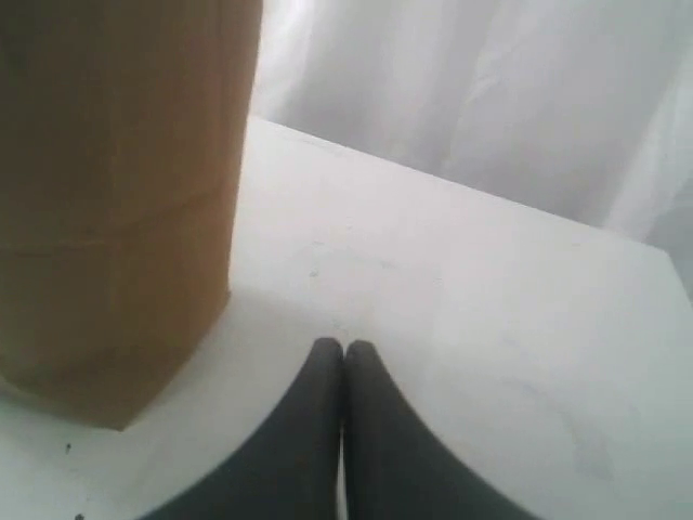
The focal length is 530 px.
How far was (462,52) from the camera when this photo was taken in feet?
2.269

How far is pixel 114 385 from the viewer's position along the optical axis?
0.300 m

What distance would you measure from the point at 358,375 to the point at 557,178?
27.47 inches

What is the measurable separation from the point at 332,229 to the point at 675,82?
1.470 feet

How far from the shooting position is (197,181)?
0.925ft

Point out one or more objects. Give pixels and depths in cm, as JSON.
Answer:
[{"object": "white cloth backdrop", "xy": [486, 98], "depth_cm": 70.8}]

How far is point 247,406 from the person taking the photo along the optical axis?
0.336 metres

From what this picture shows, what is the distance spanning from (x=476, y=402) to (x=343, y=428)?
303 mm

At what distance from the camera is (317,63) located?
0.758 m

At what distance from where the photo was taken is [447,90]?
71.9 cm

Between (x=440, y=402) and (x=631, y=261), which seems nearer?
(x=440, y=402)

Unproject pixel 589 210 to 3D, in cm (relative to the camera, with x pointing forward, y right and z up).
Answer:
(73.2, 33.3, 3.4)

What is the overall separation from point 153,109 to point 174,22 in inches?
1.52

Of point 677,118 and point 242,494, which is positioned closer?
point 242,494

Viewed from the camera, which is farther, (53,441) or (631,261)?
(631,261)

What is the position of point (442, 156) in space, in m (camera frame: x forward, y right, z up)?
(0.761, 0.138, 0.113)

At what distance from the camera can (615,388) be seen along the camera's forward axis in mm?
414

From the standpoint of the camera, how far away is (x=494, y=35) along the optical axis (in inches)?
26.44
